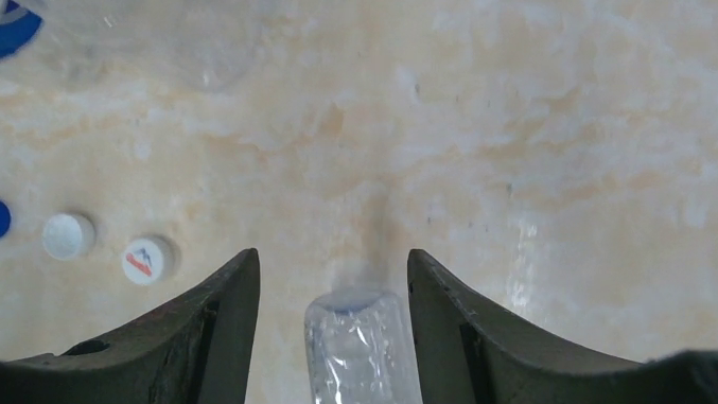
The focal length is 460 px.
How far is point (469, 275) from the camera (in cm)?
28.2
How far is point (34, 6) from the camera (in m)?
0.172
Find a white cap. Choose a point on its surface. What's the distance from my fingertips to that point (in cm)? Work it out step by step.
Where the fingertips would meet: pixel (333, 257), depth ≈ 14.9 cm
White cap: pixel (147, 260), depth ≈ 30.1 cm
Ahead = object depth − fingertip depth = 30.1 − 14.9 = 15.2 cm
Right of the fingertips ≈ -12.7 cm
Down from the fingertips ≈ 2.3 cm
Straight-line distance = √(ahead² + right² + down²) = √(15.2² + (-12.7)² + 2.3²) = 19.9 cm
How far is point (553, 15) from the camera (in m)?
0.278
